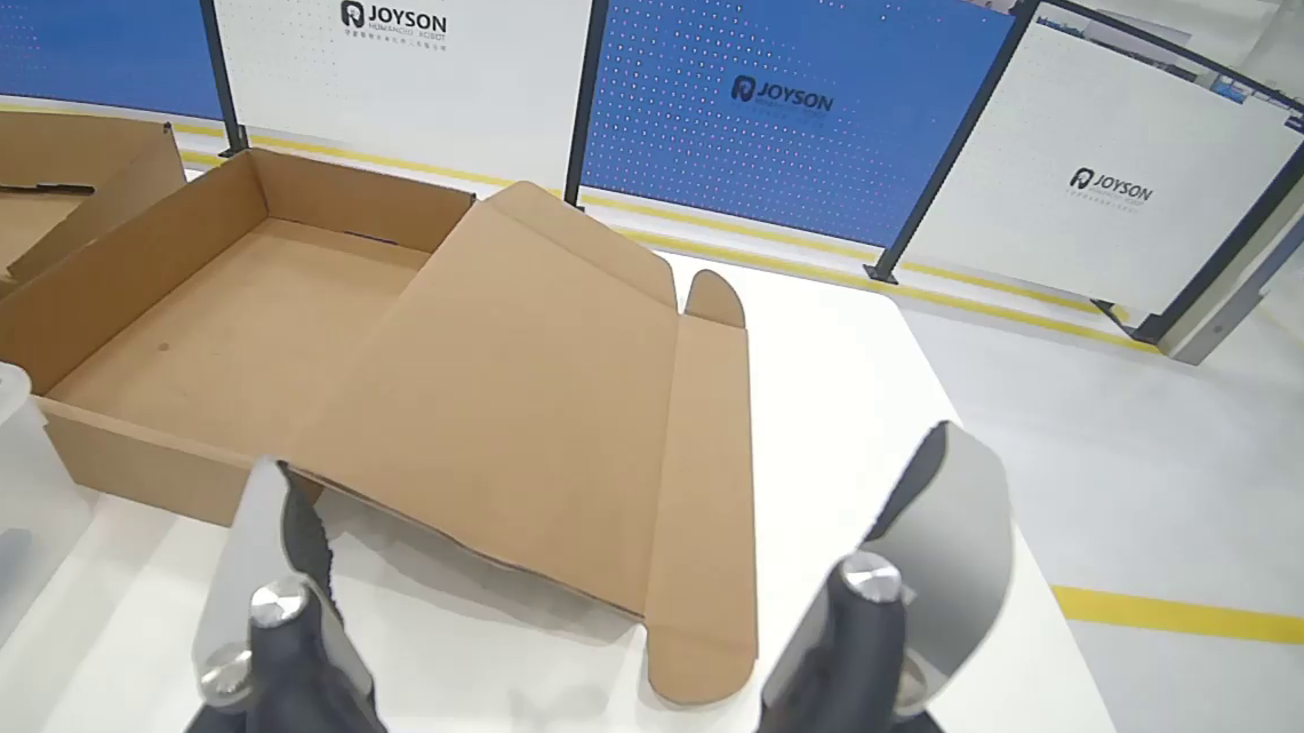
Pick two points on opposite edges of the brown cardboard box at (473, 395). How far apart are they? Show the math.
Real size ≈ 48.3 cm
Edges: (80, 250), (750, 497)
Apparent size = √((750 - 80)² + (497 - 250)²) = 714 px
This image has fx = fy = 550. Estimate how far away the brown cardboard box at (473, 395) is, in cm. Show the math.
Distance from the camera = focal length × real size / apparent size = 550 × 48.3 / 714 = 37.2 cm
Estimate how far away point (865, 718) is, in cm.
6.6
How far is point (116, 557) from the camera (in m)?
0.277
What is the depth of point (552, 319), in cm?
40.8
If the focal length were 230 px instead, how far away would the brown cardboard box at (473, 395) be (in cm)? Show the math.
Distance from the camera = focal length × real size / apparent size = 230 × 48.3 / 714 = 15.6 cm
